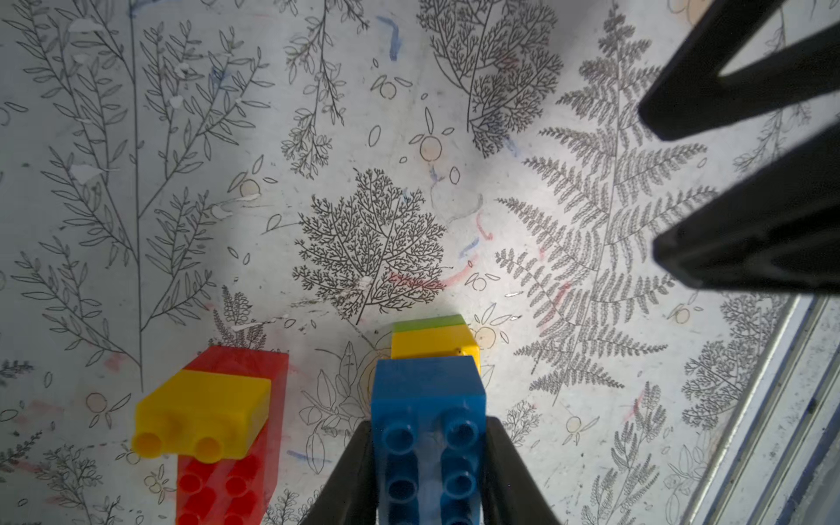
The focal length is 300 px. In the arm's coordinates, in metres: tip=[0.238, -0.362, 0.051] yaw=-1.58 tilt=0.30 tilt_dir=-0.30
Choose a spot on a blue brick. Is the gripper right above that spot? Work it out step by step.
Blue brick: pixel (427, 400)
Going straight down, the gripper lands at: (425, 431)
Gap right in the image ≈ -0.001 m
Gap up in the image ≈ 0.020 m
Image right, in the arm's axes = (cos(yaw), sin(yaw)) = (cos(-1.58), sin(-1.58)) = (-0.009, -1.000)
Image up, in the arm's axes = (-sin(yaw), cos(yaw)) = (1.000, -0.009)
Move = gap right × image right + gap up × image up = -0.001 × (-0.009, -1.000) + 0.020 × (1.000, -0.009) = (0.020, 0.001) m
Goal = tip + move = (0.238, -0.362) + (0.020, 0.001) = (0.258, -0.361) m
Distance to move = √(0.020² + 0.001²) = 0.02002 m
Lined up (within 0.02 m)? 0.02002 ≥ 0.02, so no
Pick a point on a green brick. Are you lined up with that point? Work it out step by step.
Green brick: pixel (450, 320)
Going straight down, the gripper lands at: (425, 431)
Gap right in the image ≈ 0.015 m
Gap up in the image ≈ 0.021 m
Image right, in the arm's axes = (cos(yaw), sin(yaw)) = (cos(-1.58), sin(-1.58)) = (-0.009, -1.000)
Image up, in the arm's axes = (-sin(yaw), cos(yaw)) = (1.000, -0.009)
Move = gap right × image right + gap up × image up = 0.015 × (-0.009, -1.000) + 0.021 × (1.000, -0.009) = (0.021, -0.015) m
Goal = tip + move = (0.238, -0.362) + (0.021, -0.015) = (0.259, -0.377) m
Distance to move = √(0.021² + (-0.015)²) = 0.026 m
Lined up (within 0.02 m)? 0.026 ≥ 0.02, so no
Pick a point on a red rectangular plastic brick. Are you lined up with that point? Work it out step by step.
Red rectangular plastic brick: pixel (225, 491)
Going straight down, the gripper lands at: (425, 431)
Gap right in the image ≈ -0.076 m
Gap up in the image ≈ -0.033 m
Image right, in the arm's axes = (cos(yaw), sin(yaw)) = (cos(-1.58), sin(-1.58)) = (-0.009, -1.000)
Image up, in the arm's axes = (-sin(yaw), cos(yaw)) = (1.000, -0.009)
Move = gap right × image right + gap up × image up = -0.076 × (-0.009, -1.000) + (-0.033) × (1.000, -0.009) = (-0.032, 0.076) m
Goal = tip + move = (0.238, -0.362) + (-0.032, 0.076) = (0.206, -0.286) m
Distance to move = √((-0.032)² + 0.076²) = 0.082 m
Lined up (within 0.02 m)? 0.082 ≥ 0.02, so no
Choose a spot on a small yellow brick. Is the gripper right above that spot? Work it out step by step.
Small yellow brick: pixel (202, 416)
Going straight down, the gripper lands at: (425, 431)
Gap right in the image ≈ -0.068 m
Gap up in the image ≈ 0.009 m
Image right, in the arm's axes = (cos(yaw), sin(yaw)) = (cos(-1.58), sin(-1.58)) = (-0.009, -1.000)
Image up, in the arm's axes = (-sin(yaw), cos(yaw)) = (1.000, -0.009)
Move = gap right × image right + gap up × image up = -0.068 × (-0.009, -1.000) + 0.009 × (1.000, -0.009) = (0.010, 0.068) m
Goal = tip + move = (0.238, -0.362) + (0.010, 0.068) = (0.248, -0.294) m
Distance to move = √(0.010² + 0.068²) = 0.069 m
Lined up (within 0.02 m)? 0.069 ≥ 0.02, so no
